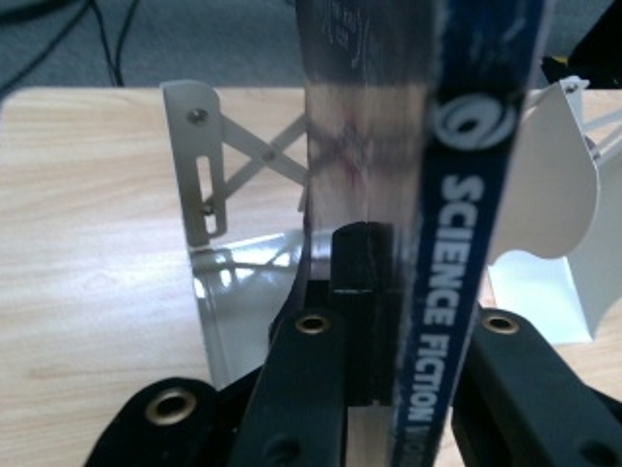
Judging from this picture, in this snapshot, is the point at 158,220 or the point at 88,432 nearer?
the point at 88,432

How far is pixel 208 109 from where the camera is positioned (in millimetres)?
201

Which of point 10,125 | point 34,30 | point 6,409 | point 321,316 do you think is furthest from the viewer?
point 34,30

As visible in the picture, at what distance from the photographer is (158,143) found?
36.7 centimetres

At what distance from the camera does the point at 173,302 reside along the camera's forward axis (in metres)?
0.312

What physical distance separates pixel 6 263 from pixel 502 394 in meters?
0.345

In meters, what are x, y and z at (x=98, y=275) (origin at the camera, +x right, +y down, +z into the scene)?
(-0.152, 0.030, 0.313)

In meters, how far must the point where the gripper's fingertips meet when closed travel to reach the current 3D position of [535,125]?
0.224

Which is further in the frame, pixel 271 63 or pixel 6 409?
pixel 271 63

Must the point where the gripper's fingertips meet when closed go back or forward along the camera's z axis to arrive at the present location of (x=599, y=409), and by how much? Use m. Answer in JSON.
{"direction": "back", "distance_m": 0.060}

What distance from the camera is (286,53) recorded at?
1.333 m

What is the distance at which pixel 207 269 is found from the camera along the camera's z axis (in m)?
0.325

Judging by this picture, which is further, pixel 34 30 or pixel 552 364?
pixel 34 30

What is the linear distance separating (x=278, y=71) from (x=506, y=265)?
1.107 meters

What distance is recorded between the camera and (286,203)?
35.9 centimetres

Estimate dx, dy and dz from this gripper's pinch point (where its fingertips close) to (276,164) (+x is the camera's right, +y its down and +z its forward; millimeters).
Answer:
(-38, -51, 152)

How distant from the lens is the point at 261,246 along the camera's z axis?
339 millimetres

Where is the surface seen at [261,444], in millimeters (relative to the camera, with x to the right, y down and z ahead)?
(-6, 25, 50)

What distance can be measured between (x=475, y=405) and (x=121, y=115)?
38.1cm

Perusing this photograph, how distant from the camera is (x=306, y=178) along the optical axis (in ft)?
0.929

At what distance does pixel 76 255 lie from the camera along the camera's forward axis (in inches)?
12.47

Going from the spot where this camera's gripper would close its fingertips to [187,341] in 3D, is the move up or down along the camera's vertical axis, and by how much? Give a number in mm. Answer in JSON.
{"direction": "down", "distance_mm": 68}

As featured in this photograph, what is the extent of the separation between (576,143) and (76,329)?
341mm

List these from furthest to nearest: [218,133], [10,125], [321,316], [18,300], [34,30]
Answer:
[34,30] → [10,125] → [18,300] → [218,133] → [321,316]

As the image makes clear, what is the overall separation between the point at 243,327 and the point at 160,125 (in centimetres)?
19.2

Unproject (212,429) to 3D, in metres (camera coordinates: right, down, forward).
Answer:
(-0.013, 0.027, 0.058)

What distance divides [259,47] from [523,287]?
120.3 cm
